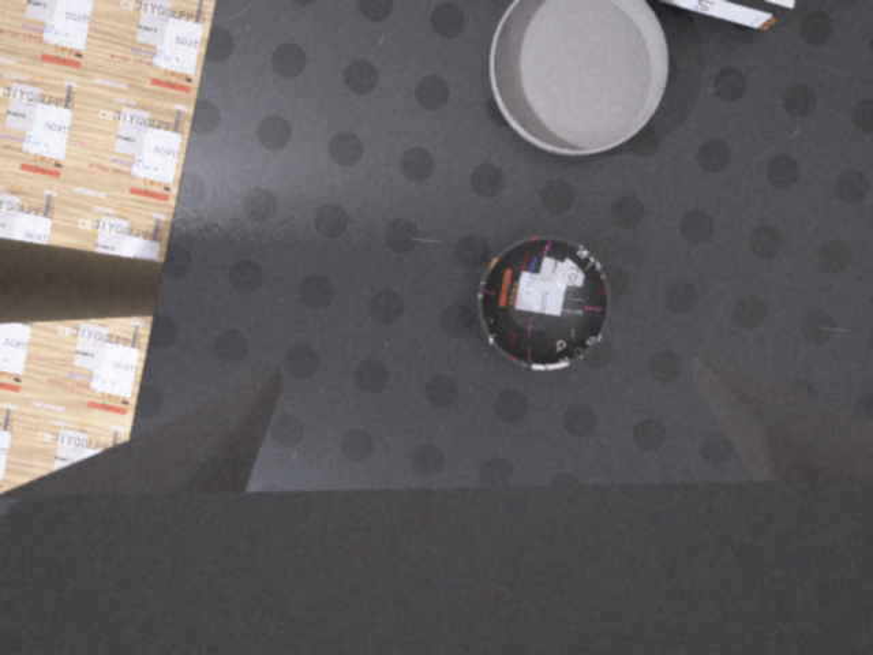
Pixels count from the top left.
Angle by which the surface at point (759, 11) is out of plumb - 0°
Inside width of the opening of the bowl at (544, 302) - 86 millimeters
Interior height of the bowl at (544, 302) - 30 millimeters
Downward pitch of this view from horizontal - 87°
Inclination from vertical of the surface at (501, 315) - 53°
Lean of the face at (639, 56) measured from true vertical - 90°
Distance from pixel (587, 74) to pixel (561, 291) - 157 millimeters
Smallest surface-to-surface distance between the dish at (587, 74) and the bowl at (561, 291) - 61 millimeters
